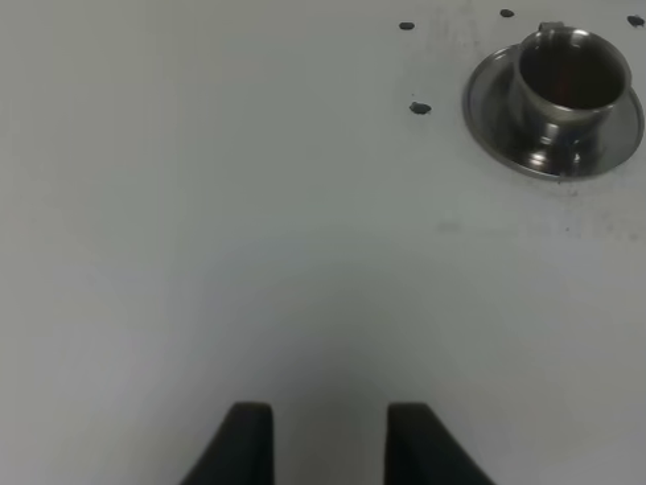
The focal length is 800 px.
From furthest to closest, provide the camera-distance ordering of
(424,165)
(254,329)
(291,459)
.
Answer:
(424,165)
(254,329)
(291,459)

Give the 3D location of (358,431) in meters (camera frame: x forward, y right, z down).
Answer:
(0.320, 0.014, 0.075)

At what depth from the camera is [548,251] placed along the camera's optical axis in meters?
0.37

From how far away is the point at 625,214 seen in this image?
1.272 ft

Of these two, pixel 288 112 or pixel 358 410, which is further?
pixel 288 112

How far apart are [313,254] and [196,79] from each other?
123 millimetres

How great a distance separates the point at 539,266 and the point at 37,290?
8.80 inches

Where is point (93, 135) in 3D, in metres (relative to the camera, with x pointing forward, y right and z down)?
(0.395, -0.113, -0.053)

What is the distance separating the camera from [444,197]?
0.39m

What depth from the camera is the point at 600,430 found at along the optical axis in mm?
326

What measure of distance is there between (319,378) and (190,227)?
95 mm

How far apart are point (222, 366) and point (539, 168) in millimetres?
182

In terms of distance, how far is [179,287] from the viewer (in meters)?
0.35

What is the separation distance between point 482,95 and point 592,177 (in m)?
0.07

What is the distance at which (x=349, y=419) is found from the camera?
12.70 inches

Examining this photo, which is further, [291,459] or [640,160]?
[640,160]

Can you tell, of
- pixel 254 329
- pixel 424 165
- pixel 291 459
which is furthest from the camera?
pixel 424 165

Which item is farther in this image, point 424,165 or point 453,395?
point 424,165

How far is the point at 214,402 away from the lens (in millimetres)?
323

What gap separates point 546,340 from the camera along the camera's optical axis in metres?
0.35

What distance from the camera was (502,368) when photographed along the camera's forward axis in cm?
33.9

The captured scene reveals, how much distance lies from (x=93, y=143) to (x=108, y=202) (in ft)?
0.12

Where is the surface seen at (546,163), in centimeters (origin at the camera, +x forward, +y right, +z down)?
(39.4, 10.9, -3.9)
